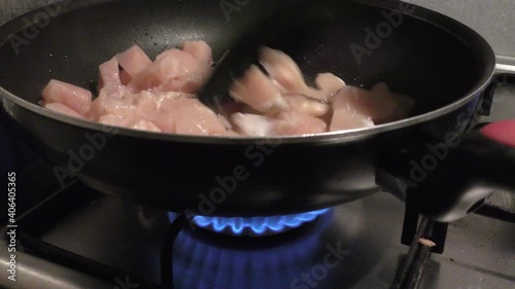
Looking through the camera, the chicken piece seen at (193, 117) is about 44.8 centimetres away.
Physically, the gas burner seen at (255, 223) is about 8.2 centimetres in length.
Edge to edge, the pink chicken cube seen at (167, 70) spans 2.5 centimetres.
